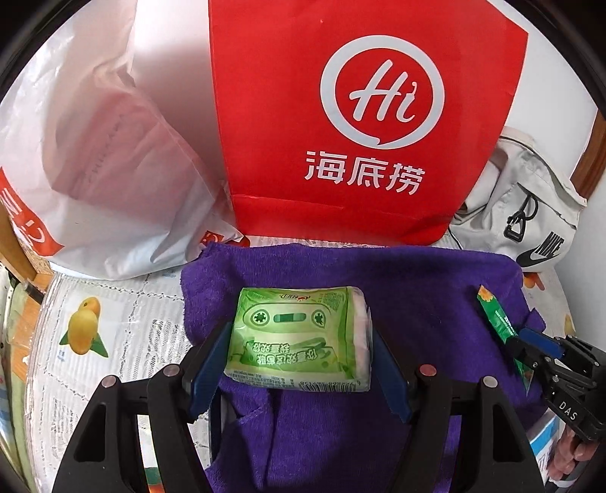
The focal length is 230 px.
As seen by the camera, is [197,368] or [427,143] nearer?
[197,368]

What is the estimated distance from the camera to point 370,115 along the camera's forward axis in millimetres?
126

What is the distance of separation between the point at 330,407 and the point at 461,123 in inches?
9.12

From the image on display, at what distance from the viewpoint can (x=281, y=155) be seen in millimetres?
158

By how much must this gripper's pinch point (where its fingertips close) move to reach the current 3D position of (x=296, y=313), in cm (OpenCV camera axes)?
(-0.1, -1.2, -2.3)

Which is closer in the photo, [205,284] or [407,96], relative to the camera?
[407,96]

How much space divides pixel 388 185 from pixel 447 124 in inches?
2.83

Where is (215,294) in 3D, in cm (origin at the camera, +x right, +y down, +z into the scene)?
(-5.9, 2.2, 15.6)

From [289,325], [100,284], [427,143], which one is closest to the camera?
[289,325]

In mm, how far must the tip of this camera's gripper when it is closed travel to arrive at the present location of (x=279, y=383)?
41

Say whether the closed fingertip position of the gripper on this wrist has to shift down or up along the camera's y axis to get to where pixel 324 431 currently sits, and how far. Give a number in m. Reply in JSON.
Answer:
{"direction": "down", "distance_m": 0.086}

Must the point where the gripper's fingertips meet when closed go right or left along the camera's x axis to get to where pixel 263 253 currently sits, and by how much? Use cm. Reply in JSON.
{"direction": "left", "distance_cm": 2.8}

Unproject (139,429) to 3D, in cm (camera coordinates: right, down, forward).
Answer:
(-12.9, 13.4, 11.7)

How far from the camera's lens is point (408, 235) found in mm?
217

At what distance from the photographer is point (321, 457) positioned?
123 millimetres

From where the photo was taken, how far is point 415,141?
136 millimetres

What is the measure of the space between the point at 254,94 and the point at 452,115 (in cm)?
13.8

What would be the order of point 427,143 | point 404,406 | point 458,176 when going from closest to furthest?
point 404,406
point 427,143
point 458,176

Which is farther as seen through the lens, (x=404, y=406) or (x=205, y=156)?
(x=205, y=156)

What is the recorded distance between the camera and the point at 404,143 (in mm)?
139

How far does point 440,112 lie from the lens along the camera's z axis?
0.113 m

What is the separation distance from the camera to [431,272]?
206 millimetres

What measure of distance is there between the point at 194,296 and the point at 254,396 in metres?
0.080

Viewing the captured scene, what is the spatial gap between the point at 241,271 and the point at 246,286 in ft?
0.042

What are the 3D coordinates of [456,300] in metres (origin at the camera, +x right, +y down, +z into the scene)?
(0.165, 0.038, 0.203)

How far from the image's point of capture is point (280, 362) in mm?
96

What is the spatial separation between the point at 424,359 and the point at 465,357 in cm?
5.2
